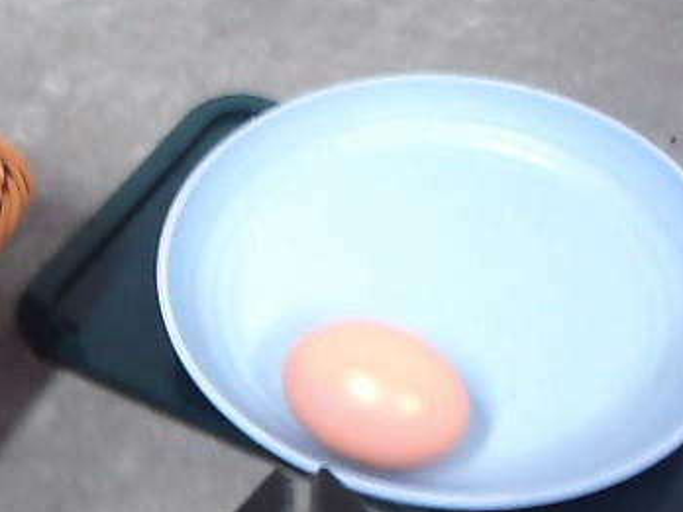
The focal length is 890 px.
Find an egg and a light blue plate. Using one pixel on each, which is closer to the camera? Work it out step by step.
Egg: at (369, 387), depth ~ 25.6 cm
Light blue plate: at (497, 220), depth ~ 34.5 cm
Depths: 25.6 < 34.5
Answer: egg
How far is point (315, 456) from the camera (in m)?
0.263
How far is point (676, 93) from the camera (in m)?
0.416
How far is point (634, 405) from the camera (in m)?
0.285
